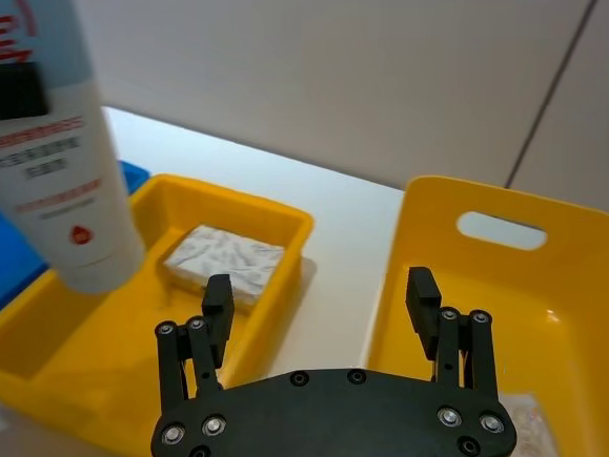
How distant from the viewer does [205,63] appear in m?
0.56

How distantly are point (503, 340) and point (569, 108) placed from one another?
245 millimetres

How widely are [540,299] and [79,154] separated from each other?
17.04 inches

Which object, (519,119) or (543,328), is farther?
(519,119)

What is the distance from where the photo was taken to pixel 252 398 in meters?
0.11

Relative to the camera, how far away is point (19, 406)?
25.1 centimetres

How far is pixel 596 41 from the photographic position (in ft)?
1.22

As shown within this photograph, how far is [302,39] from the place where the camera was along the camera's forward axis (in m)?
0.48

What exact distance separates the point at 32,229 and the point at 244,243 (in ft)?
0.78

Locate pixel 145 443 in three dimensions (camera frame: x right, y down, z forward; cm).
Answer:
(-9.1, 12.4, 23.7)

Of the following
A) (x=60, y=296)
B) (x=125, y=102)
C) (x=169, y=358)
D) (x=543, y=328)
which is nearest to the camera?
(x=169, y=358)

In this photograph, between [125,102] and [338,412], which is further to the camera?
[125,102]

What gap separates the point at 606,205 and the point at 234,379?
0.45 meters

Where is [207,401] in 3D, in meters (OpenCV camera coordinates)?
(-0.026, 0.047, 0.113)

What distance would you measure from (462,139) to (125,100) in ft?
1.70

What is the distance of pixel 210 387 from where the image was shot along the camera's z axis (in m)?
0.13

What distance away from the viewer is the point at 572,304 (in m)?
0.40

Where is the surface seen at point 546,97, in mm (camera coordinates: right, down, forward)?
(249, -136, 420)

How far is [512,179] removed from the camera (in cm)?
49.1

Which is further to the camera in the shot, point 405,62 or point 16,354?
point 405,62

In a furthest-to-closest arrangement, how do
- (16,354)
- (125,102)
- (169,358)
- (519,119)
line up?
(125,102) > (519,119) > (16,354) > (169,358)

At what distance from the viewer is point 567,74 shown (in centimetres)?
39.9

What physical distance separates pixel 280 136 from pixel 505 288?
1.157ft
